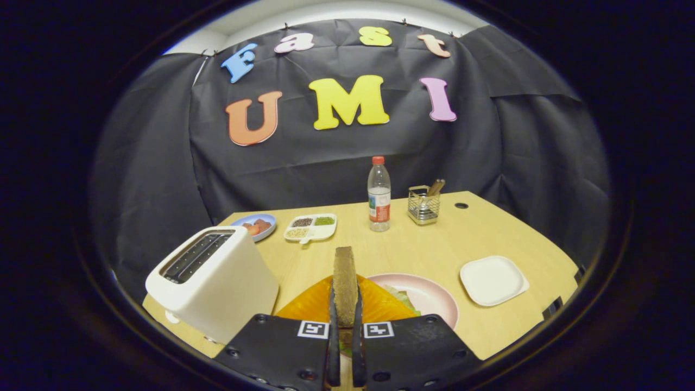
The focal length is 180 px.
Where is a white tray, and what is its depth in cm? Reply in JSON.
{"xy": [319, 232], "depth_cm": 49.2}
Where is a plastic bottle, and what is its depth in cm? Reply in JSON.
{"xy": [377, 181], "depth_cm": 45.2}
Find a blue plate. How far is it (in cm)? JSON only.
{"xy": [266, 218], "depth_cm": 58.7}
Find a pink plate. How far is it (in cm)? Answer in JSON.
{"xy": [430, 297], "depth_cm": 22.7}
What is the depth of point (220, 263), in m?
0.146
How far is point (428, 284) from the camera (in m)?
0.247
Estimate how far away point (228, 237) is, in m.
0.214
